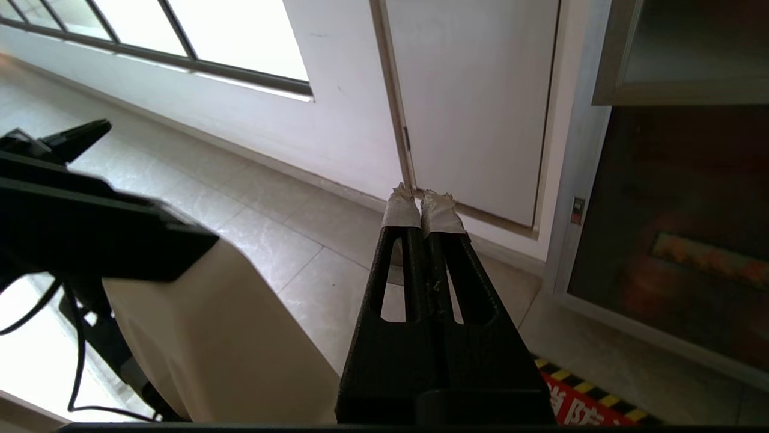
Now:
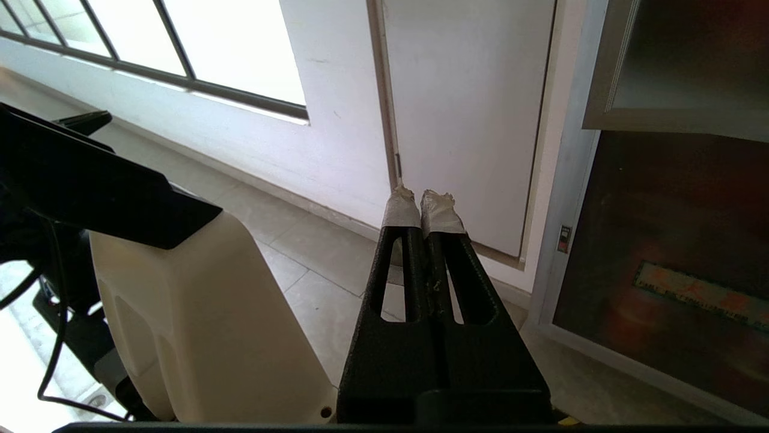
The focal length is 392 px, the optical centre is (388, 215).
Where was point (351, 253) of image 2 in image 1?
[364, 228]
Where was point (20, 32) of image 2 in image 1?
[20, 19]
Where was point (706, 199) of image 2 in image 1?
[727, 167]
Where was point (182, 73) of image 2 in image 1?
[184, 54]
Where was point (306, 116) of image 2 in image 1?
[310, 93]
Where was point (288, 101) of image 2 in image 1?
[291, 77]
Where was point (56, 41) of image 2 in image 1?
[56, 26]
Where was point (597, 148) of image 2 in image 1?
[609, 122]
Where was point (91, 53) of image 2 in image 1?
[92, 37]
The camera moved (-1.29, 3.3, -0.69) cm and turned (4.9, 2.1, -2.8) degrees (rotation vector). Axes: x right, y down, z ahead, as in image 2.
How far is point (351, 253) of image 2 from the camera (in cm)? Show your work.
Match in image 1: (364, 228)
Lens distortion: small
Corrected for the turn = (364, 228) rotated by (-4.9, -2.1, 2.8) degrees = (348, 260)
Shift in y = 260 - 253 = 7 px, too small to triangulate
Depth ≈ 180.7 cm
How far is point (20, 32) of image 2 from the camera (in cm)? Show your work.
Match in image 1: (20, 19)
Lens distortion: small
Corrected for the turn = (20, 19) rotated by (-4.9, -2.1, 2.8) degrees = (17, 36)
Shift in y = 36 - 32 = 4 px, too small to triangulate
Depth ≈ 361.6 cm
